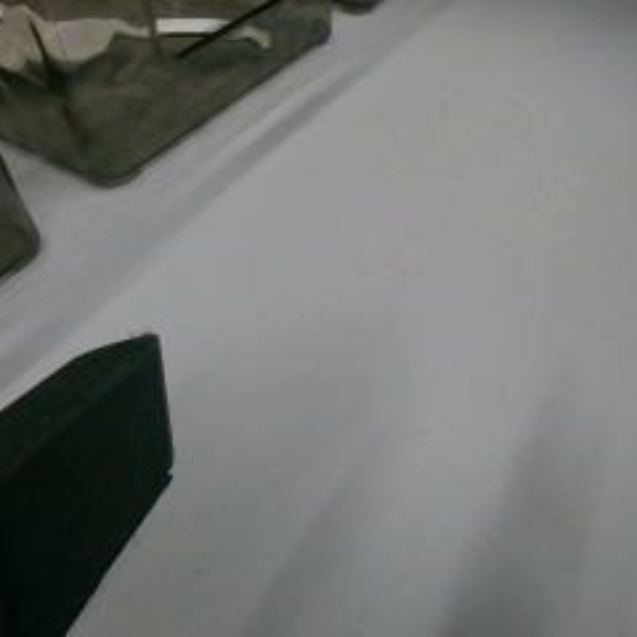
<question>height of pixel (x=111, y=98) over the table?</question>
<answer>approx. 3 centimeters</answer>
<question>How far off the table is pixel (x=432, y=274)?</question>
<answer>approx. 0 centimeters</answer>
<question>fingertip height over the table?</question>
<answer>approx. 5 centimeters</answer>
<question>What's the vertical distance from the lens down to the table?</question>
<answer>approx. 14 centimeters</answer>
